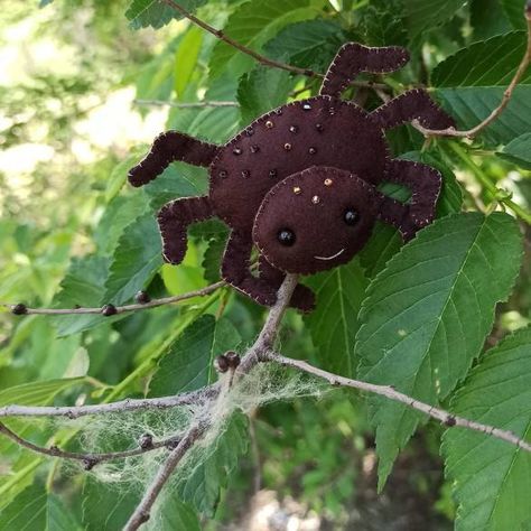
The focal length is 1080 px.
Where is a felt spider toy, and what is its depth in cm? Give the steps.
Pixel: (304, 179)
Endpoints: (165, 247), (445, 114)
Size in the image = √((445 - 165)² + (247 - 114)²) = 310 px
Real size ≈ 9.6 cm
Distance from the camera = focal length · real size / size in the image = 1080 · 9.6 / 310 = 33.4 cm
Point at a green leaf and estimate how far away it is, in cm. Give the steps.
Pixel: (432, 316)
Endpoints: (381, 484), (495, 213)
Size in the image = √((495 - 381)² + (484 - 213)²) = 294 px
Real size ≈ 8.9 cm
Distance from the camera = focal length · real size / size in the image = 1080 · 8.9 / 294 = 32.7 cm
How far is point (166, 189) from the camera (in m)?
0.397
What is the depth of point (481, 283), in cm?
32.4
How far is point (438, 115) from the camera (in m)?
0.351
